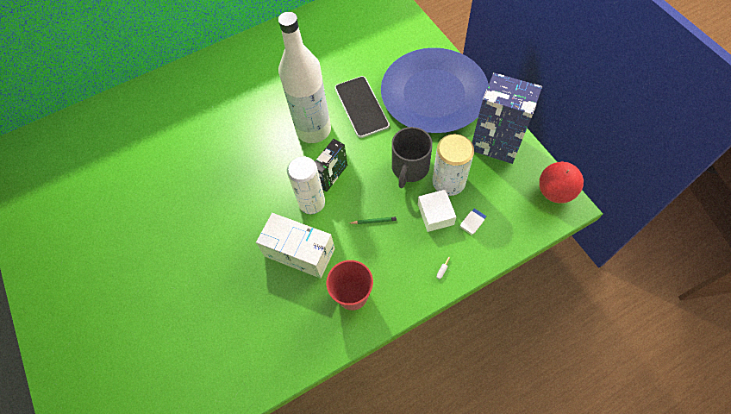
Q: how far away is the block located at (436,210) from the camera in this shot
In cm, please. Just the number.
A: 94.5
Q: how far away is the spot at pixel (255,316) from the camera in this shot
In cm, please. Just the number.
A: 90.6
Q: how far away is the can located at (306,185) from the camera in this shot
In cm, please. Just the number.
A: 88.6
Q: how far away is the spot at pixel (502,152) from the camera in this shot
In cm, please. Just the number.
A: 100.2
